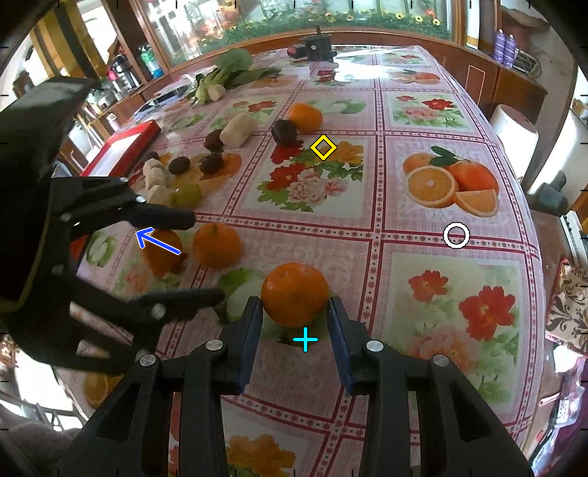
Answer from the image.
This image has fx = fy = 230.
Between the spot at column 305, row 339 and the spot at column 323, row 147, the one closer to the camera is the spot at column 305, row 339.
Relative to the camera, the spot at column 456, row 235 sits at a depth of 0.122m.
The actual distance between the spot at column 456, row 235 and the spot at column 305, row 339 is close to 0.119m.
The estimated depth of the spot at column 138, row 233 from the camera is 0.201m.
